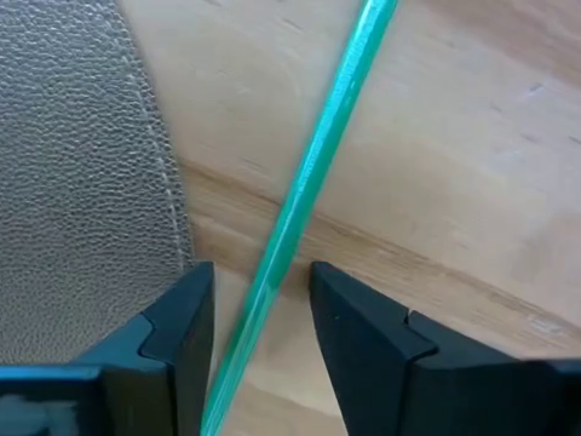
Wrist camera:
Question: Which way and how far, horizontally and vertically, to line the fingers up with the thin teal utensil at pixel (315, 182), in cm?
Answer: 1.0 cm right / 2.8 cm up

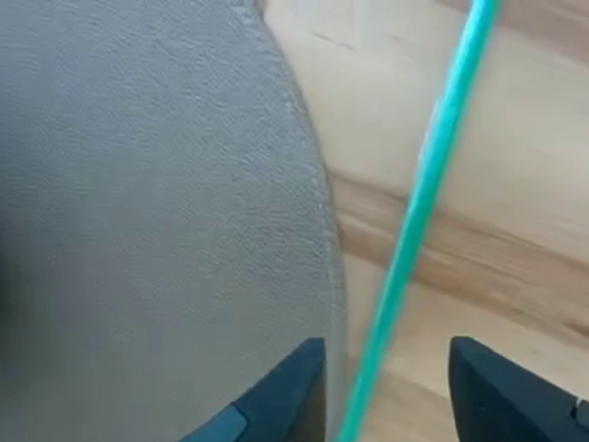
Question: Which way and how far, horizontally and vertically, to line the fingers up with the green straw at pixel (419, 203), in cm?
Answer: 1.1 cm right / 2.1 cm up

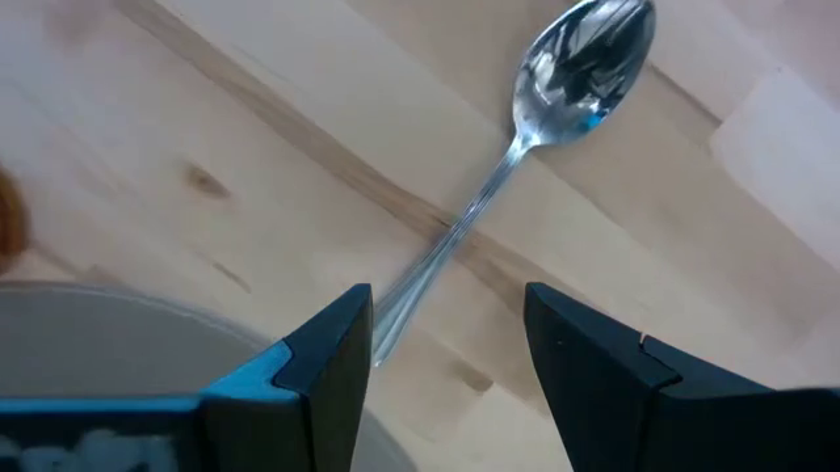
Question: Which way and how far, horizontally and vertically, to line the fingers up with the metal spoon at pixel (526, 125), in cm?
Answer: 3.1 cm right / 3.7 cm up

